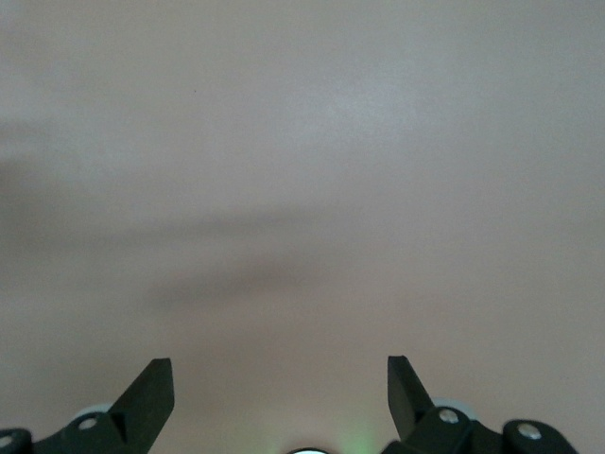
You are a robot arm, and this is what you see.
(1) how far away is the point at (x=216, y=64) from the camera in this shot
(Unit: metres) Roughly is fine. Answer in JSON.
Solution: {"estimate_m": 0.57}
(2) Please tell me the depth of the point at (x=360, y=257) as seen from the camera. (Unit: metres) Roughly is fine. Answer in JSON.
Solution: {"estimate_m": 0.63}
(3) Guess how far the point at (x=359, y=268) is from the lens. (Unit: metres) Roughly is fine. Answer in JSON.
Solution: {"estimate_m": 0.63}
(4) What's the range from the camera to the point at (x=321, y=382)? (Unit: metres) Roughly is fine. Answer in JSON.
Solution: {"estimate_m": 0.67}
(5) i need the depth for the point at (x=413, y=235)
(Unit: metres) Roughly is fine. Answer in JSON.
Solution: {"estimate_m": 0.62}
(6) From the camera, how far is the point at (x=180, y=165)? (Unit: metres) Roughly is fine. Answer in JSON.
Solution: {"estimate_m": 0.60}
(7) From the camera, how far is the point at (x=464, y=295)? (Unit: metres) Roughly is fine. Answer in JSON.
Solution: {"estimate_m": 0.63}
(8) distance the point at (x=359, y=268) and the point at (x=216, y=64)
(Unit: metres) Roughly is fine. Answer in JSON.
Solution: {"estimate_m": 0.40}
